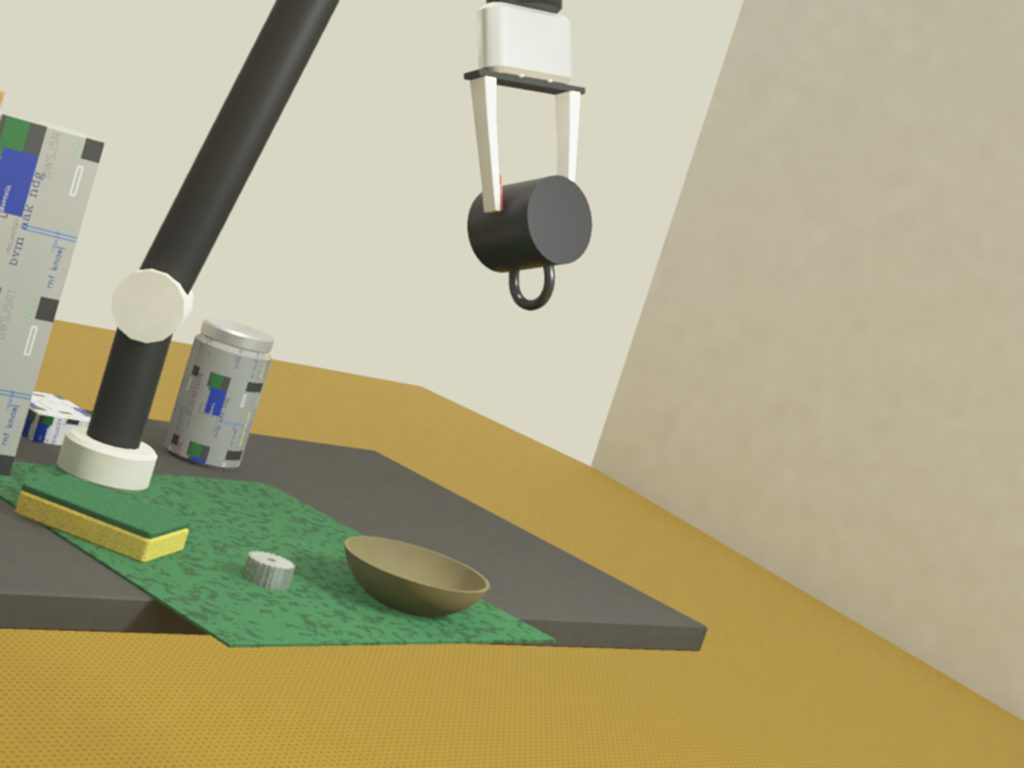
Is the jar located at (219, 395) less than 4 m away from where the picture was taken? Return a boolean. true
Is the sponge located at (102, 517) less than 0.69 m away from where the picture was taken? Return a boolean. false
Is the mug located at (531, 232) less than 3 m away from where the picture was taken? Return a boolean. true
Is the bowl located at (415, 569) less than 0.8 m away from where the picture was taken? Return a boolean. false
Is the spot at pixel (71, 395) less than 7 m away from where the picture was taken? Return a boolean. true
